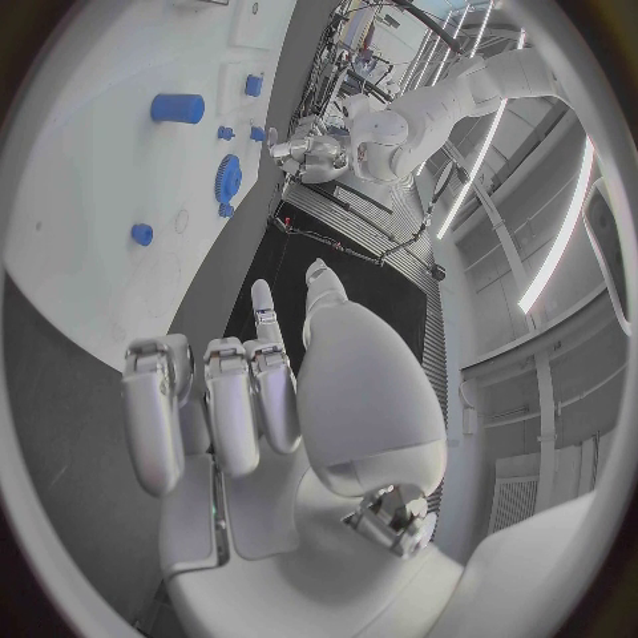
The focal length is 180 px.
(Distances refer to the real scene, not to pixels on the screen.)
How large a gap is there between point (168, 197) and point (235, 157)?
13.0 centimetres

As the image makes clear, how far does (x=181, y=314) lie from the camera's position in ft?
0.792

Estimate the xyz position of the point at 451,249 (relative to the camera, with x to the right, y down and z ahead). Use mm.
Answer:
(1886, -737, 1918)

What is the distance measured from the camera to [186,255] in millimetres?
205

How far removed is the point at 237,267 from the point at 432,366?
4.422ft

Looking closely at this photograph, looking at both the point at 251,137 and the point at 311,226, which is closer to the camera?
the point at 251,137

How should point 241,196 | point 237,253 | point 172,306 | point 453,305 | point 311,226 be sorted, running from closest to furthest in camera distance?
1. point 172,306
2. point 241,196
3. point 237,253
4. point 311,226
5. point 453,305

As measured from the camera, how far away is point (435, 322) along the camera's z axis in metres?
1.241

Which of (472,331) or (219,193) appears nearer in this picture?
(219,193)

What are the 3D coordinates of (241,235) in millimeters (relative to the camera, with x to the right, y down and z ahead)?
(-193, -177, 446)

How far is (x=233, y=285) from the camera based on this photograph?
518 millimetres

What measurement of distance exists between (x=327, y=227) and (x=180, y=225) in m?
0.915

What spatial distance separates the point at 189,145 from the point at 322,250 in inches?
36.80

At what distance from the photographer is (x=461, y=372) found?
1.359 meters

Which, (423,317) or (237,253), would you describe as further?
(423,317)

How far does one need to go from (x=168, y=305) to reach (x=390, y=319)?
43.56 inches

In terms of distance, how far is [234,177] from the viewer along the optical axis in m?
0.223

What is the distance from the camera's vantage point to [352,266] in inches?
41.89

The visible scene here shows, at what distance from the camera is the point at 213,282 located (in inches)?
13.88

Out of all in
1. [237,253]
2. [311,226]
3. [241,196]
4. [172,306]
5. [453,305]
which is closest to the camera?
[172,306]

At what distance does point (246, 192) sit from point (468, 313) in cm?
244.0

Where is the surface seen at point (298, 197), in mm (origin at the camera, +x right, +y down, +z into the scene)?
(-82, -572, 974)

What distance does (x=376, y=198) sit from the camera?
24.81 inches
